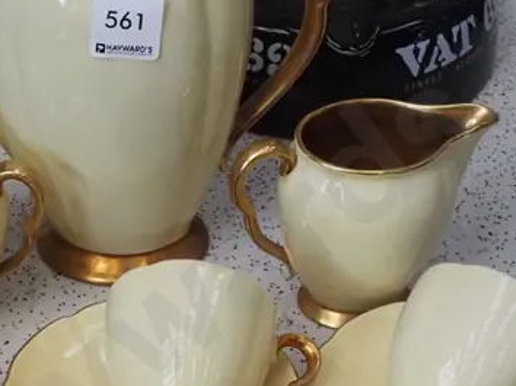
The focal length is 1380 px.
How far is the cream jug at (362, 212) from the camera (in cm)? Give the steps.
Endpoints: (227, 176), (464, 176)
Physical size ≈ 9.9 cm
Apparent size = 464 − 227 = 237 px
Depth = focal length × physical size ÷ apparent size = 1380 × 9.9 ÷ 237 = 57.6 cm
